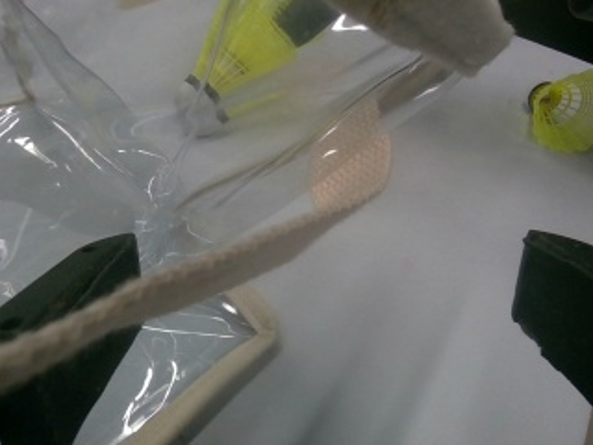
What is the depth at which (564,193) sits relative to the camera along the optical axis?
0.293m

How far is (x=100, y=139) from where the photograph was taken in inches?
9.76

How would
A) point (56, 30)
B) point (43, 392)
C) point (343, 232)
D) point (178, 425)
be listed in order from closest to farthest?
point (43, 392) → point (178, 425) → point (343, 232) → point (56, 30)

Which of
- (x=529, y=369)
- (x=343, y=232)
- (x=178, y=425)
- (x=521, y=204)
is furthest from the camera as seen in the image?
(x=521, y=204)

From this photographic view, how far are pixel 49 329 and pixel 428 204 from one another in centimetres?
23.3

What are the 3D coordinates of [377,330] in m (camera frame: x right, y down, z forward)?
(0.037, 0.050, 0.187)

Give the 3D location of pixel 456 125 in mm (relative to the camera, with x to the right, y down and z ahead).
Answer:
(133, -81, 335)

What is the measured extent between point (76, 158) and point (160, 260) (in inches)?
3.70

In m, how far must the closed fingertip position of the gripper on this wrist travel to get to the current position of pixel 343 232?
0.115

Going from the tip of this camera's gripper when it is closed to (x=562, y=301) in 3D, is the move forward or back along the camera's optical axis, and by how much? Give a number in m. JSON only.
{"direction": "back", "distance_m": 0.036}

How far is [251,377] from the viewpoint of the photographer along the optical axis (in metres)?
0.160

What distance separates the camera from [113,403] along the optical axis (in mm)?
141

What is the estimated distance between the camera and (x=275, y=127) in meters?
0.289

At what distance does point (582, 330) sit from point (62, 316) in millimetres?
90

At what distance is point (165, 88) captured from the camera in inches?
11.92

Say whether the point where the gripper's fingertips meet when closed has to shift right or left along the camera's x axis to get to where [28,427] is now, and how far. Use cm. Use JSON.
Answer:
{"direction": "left", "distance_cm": 4.5}

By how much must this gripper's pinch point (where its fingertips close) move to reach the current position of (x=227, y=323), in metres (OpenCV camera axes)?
(-0.036, 0.035, 0.054)

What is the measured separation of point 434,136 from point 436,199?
78mm

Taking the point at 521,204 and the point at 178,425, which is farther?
the point at 521,204

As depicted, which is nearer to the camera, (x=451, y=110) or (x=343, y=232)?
(x=343, y=232)

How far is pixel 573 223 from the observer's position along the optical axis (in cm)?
27.0

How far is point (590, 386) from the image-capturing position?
2.93 inches

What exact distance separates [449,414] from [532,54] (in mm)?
483

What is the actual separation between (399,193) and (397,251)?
0.164 feet

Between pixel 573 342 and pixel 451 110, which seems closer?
pixel 573 342

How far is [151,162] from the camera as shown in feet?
0.791

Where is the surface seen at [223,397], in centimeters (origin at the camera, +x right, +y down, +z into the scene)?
(-2.8, 6.6, 15.1)
